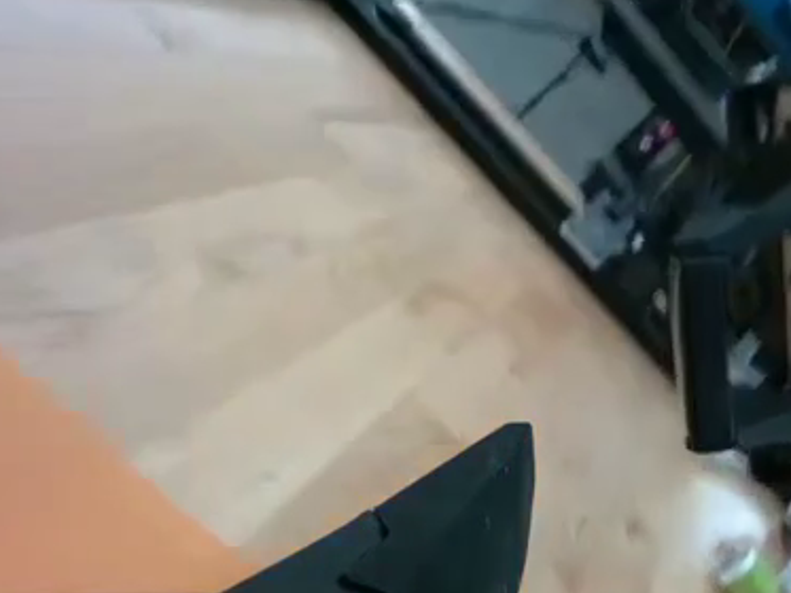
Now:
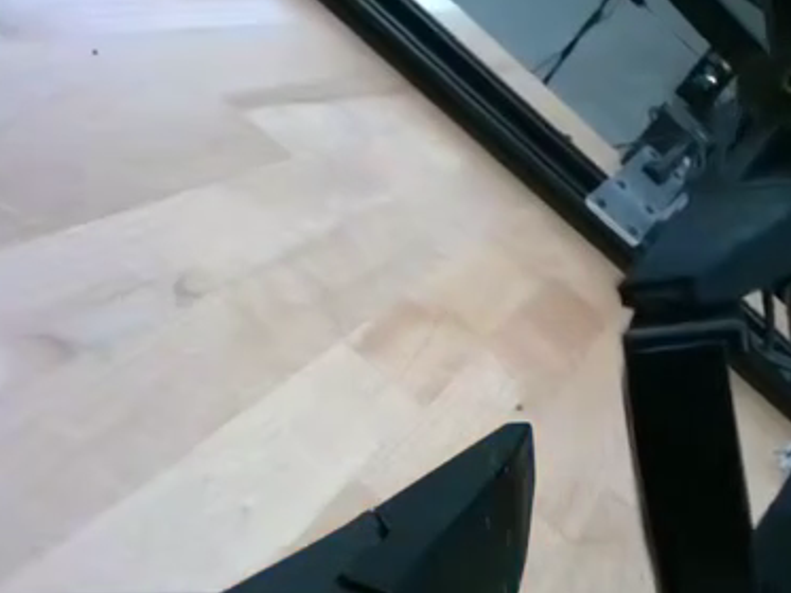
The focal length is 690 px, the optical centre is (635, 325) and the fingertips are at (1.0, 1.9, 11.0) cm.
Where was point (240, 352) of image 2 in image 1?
[332, 296]
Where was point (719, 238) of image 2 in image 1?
[712, 228]
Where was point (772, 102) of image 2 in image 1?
[731, 169]
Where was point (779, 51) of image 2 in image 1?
[733, 146]
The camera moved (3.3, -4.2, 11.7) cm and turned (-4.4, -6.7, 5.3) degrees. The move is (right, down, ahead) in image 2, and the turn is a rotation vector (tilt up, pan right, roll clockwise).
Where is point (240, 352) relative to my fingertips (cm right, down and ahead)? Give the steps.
Same point in image 1: (332, 296)
Lens distortion: small
Without the rotation = (332, 296) rotated by (4.4, 6.7, -5.3) degrees = (419, 269)
Disparity in x = 419 - 240 = 179 px
Pixels from centre = 419 - 635 = -216 px
Depth = (focal length × move right - pixels from centre × move ahead) / disparity = (690 × 3.3 - (-216) × 11.7) / 179 = (2277 - (-2527.2)) / 179 = 4804.2 / 179 = 26.8 cm
Right of the camera ≈ -15.5 cm
Down from the camera ≈ 1.1 cm
Offset = (right, down, depth) - fingertips = (-15.5, 1.1, 26.8) - (1.0, 1.9, 11.0) = (-16.5, -0.8, 15.8) cm
Would closing now pinch that exact spot? no
